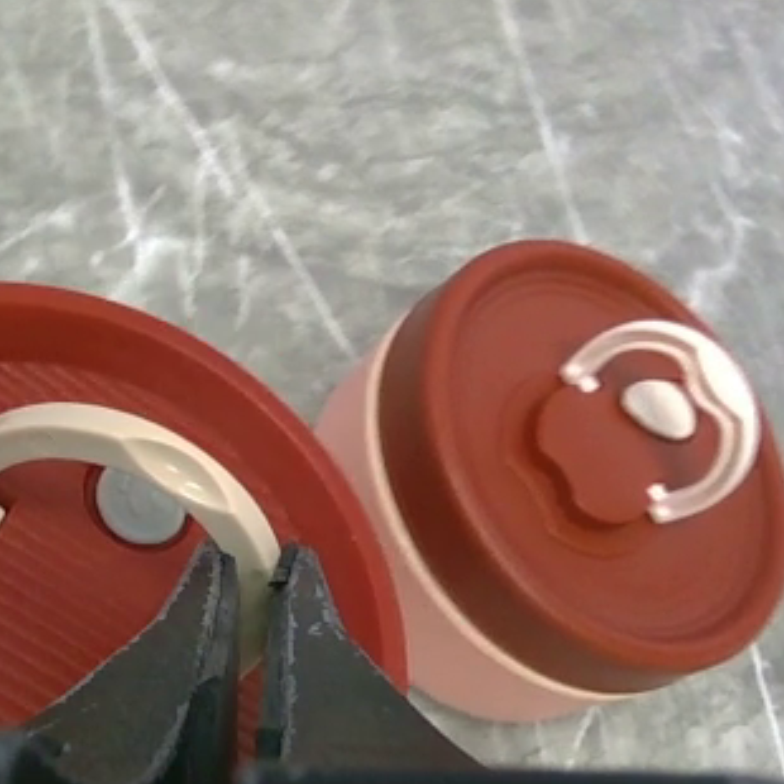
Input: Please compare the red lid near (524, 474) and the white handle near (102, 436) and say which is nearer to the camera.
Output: white handle
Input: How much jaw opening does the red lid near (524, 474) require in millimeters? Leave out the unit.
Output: 80
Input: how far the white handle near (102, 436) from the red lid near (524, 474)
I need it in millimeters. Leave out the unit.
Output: 120
